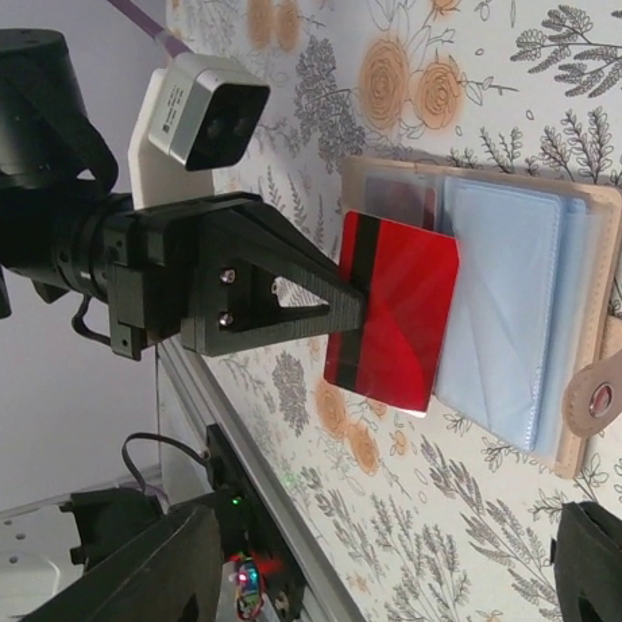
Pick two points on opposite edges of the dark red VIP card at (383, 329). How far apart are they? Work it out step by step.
Real size ≈ 8.1 cm
Edge pixels: (369, 396), (405, 225)
Size in the image = √((405 - 369)² + (396 - 225)²) = 175 px
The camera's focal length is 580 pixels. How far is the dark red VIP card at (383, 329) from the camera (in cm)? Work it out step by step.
Distance = focal length × real size / size in the image = 580 × 8.1 / 175 = 26.8 cm
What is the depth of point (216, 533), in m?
0.09
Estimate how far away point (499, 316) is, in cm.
21.7
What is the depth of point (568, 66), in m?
0.19
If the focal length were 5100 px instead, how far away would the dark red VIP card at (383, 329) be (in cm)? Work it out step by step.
Distance = focal length × real size / size in the image = 5100 × 8.1 / 175 = 236.1 cm
